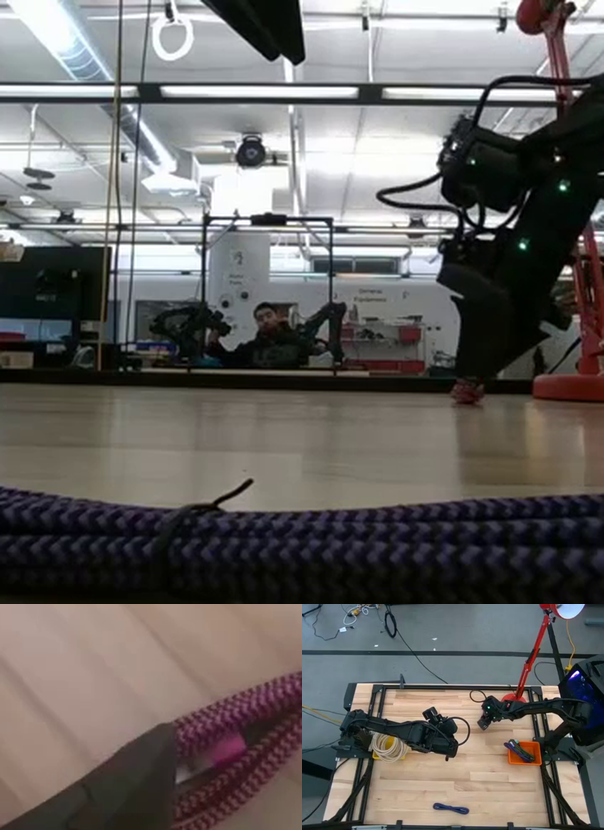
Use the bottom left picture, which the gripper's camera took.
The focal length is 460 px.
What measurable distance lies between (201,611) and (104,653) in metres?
0.032

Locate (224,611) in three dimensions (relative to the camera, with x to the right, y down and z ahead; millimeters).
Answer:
(22, -32, 138)

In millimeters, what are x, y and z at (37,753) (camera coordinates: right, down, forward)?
(-33, 11, 148)

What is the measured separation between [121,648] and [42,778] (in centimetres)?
4.5

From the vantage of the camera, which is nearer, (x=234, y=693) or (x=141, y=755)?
(x=141, y=755)

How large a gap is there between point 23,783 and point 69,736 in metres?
0.019

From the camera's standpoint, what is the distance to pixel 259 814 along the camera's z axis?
133 millimetres

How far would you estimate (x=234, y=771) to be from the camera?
0.130 m

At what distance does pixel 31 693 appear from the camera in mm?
149

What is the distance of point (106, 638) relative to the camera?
5.72 inches

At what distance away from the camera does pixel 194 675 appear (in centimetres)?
13.9

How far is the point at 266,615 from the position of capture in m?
0.135

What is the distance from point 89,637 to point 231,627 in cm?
4.4

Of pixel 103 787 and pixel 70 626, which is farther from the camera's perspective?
pixel 70 626

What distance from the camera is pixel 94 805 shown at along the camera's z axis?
69 mm

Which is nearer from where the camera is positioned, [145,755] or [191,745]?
[145,755]

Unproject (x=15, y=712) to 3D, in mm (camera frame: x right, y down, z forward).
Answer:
(-41, -2, 150)

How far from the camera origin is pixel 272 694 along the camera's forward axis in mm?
127

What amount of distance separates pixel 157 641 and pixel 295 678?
0.142 ft

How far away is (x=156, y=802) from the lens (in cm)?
8.4

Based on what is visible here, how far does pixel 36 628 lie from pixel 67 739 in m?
0.036
